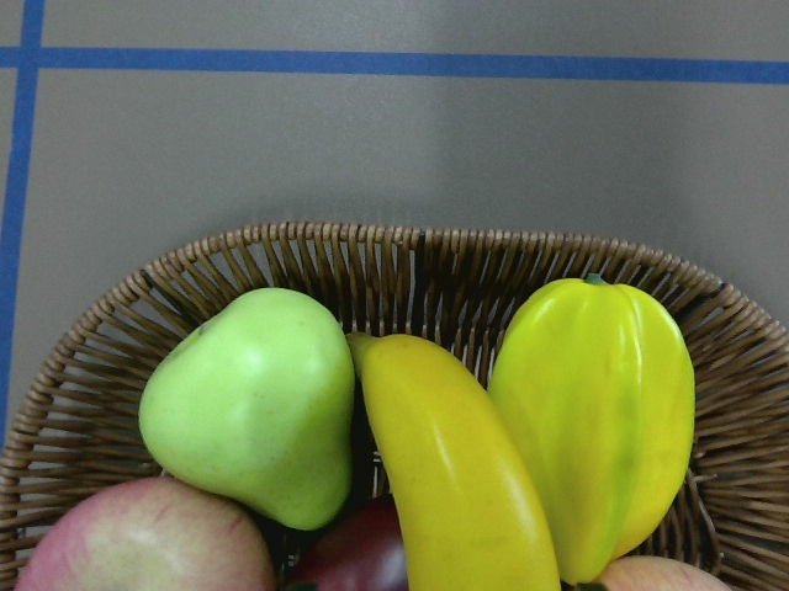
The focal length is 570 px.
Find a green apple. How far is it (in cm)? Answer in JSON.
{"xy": [248, 405], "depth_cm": 17.2}
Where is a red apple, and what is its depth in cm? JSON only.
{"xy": [146, 534], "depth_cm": 17.6}
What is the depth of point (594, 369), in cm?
17.2
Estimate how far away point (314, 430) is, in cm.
17.9
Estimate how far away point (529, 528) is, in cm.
15.2
